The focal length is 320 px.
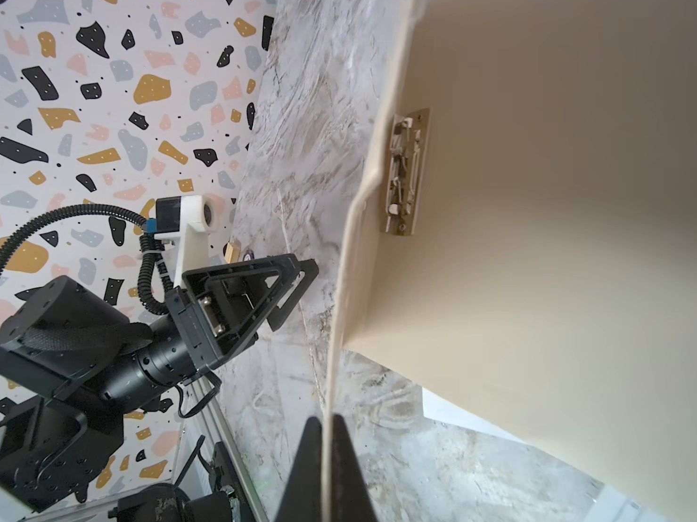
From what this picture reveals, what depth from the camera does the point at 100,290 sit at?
543 mm

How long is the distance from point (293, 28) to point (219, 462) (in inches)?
25.09

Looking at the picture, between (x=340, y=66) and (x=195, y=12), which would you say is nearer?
(x=340, y=66)

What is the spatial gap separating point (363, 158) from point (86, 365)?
11.36 inches

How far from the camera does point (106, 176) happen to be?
0.503 metres

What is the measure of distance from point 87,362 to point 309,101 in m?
0.359

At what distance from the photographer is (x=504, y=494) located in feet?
0.644

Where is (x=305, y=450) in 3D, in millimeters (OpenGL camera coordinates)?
(-11, -43, -78)

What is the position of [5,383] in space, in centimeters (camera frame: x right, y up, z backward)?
(-57.7, -19.2, -49.5)

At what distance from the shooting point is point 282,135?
0.463 metres

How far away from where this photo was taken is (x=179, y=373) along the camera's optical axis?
26.0cm

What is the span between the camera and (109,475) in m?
0.633

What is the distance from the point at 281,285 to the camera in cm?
23.0

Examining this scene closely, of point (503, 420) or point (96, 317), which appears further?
point (96, 317)

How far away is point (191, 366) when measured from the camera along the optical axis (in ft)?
0.845

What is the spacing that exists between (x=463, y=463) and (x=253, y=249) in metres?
0.389

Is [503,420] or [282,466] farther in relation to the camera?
[282,466]

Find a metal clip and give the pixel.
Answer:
[405, 172]
